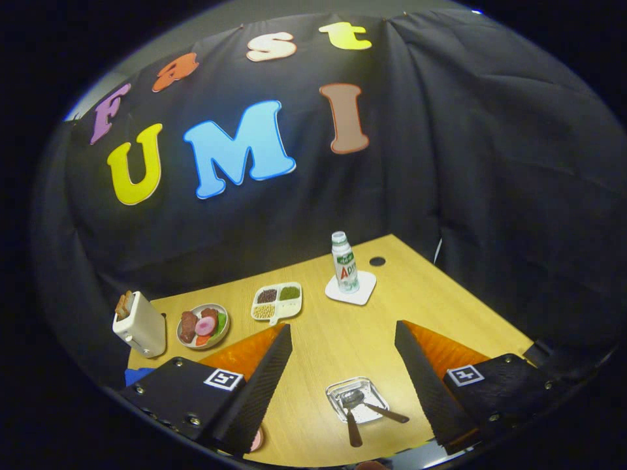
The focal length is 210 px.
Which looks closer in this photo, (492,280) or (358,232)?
(492,280)

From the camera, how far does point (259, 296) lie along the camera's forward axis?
668mm

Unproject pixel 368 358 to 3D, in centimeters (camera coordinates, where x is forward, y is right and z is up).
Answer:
(37.1, 10.6, -29.9)

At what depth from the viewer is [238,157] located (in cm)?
66.0

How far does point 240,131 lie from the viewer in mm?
623

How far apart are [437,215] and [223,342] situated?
90.4cm

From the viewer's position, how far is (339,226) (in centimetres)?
84.0

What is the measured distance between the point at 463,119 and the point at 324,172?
0.526m

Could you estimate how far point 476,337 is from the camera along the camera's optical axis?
1.037 ft

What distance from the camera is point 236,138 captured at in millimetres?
632

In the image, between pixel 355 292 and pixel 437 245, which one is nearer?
pixel 355 292

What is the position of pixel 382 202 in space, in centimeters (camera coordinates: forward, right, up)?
(84.0, 28.0, 15.9)

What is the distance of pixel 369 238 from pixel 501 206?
560mm

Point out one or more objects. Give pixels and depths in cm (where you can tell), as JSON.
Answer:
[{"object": "wooden table", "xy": [325, 339], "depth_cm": 45.7}, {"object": "clear square plate", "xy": [370, 414]}]

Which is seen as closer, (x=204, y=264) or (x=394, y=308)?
(x=394, y=308)

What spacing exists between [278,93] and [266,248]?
66.3cm

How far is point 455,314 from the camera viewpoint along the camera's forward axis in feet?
1.338

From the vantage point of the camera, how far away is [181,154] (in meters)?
0.604
